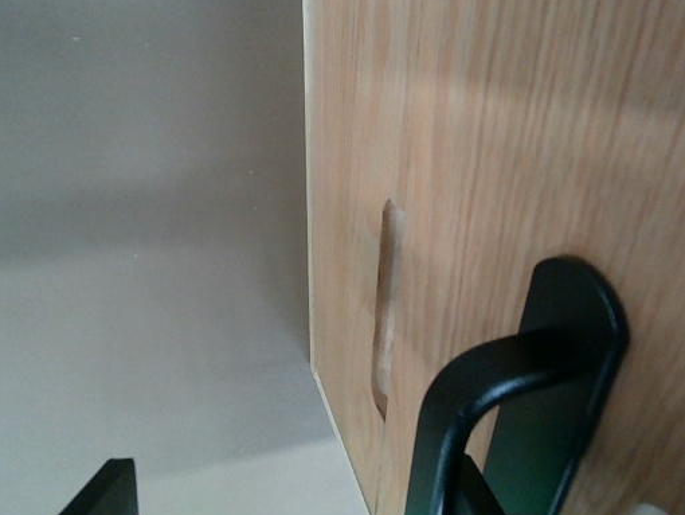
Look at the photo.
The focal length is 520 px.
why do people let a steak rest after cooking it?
resting helps the meat hold on to its juices when it's cut.

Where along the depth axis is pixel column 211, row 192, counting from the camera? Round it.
0.35 metres.

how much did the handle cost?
i can't tell the handle's price from a photo.

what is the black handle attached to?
a light wooden panel

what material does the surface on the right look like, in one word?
wood

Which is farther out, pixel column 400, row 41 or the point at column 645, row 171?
Pixel column 400, row 41.

